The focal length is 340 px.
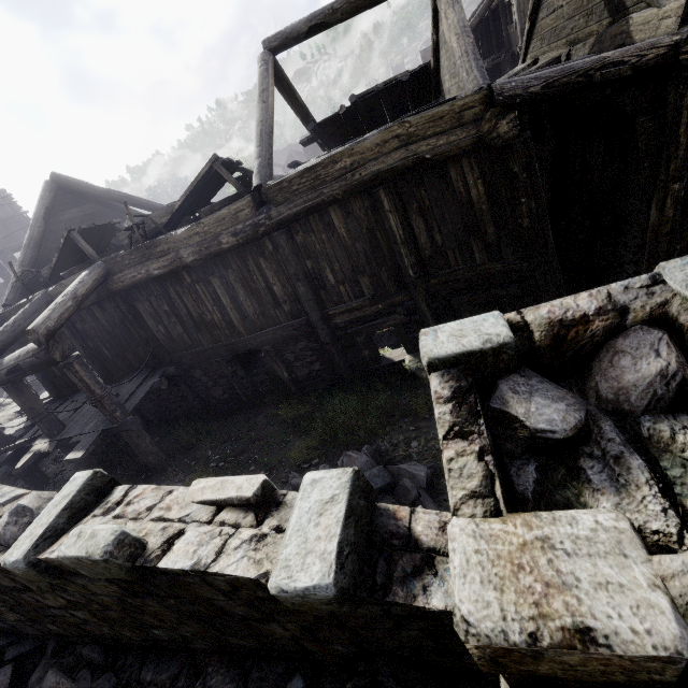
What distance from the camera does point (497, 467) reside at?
5.42 feet

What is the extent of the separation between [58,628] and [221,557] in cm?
389

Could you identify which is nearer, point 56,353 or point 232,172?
point 56,353

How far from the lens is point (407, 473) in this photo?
5543mm

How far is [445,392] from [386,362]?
6.76m

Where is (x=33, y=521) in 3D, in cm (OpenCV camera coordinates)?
(-270, 155, 299)

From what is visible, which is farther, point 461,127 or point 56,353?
point 56,353

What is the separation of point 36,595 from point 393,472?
452 cm

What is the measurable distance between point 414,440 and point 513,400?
506 cm

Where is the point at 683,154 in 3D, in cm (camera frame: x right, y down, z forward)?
(531, -297, 539)

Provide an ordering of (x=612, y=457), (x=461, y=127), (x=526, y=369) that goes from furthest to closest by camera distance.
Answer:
(x=461, y=127) > (x=526, y=369) > (x=612, y=457)

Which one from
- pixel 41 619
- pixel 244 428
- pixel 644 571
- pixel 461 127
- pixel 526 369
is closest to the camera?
pixel 644 571

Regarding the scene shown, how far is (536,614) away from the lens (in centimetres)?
114

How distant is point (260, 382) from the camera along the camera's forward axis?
11.3m

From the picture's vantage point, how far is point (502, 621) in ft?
3.80

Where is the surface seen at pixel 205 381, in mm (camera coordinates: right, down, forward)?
(-3975, 1067, 9898)

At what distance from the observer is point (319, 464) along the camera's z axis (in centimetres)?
691

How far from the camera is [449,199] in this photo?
6523 millimetres

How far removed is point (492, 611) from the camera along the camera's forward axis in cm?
119

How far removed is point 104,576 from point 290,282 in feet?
20.6

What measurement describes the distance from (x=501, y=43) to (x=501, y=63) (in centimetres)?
111

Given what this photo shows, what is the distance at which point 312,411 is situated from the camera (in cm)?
855
